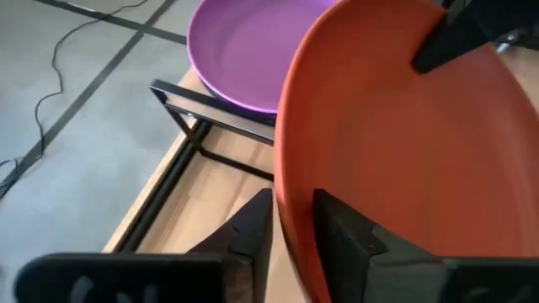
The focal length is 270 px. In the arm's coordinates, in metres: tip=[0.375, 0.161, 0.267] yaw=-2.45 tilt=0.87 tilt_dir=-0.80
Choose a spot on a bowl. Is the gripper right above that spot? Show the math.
Bowl: pixel (413, 160)
Going straight down, the gripper lands at: (296, 201)
Error right in the image ≈ 0.069 m
Error up in the image ≈ 0.038 m
Image right, in the arm's axes = (cos(yaw), sin(yaw)) = (cos(-2.45), sin(-2.45)) = (-0.770, -0.638)
Image up, in the arm's axes = (-sin(yaw), cos(yaw)) = (0.638, -0.770)
Move = error right * image right + error up * image up = 0.069 * (-0.770, -0.638) + 0.038 * (0.638, -0.770) = (-0.029, -0.073) m
New position = tip + move = (0.375, 0.161) + (-0.029, -0.073) = (0.346, 0.088) m
Length of the move = sqrt((-0.029)^2 + (-0.073)^2) = 0.079 m
Lined up (within 0.02 m)? 0.079 >= 0.02, so no
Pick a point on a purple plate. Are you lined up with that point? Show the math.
Purple plate: pixel (245, 50)
Going straight down, the gripper lands at: (296, 201)
Error right in the image ≈ -0.047 m
Error up in the image ≈ 0.205 m
Image right, in the arm's axes = (cos(yaw), sin(yaw)) = (cos(-2.45), sin(-2.45)) = (-0.770, -0.638)
Image up, in the arm's axes = (-sin(yaw), cos(yaw)) = (0.638, -0.770)
Move = error right * image right + error up * image up = -0.047 * (-0.770, -0.638) + 0.205 * (0.638, -0.770) = (0.167, -0.128) m
New position = tip + move = (0.375, 0.161) + (0.167, -0.128) = (0.542, 0.033) m
Length of the move = sqrt(0.167^2 + (-0.128)^2) = 0.210 m
Lined up (within 0.02 m)? 0.210 >= 0.02, so no
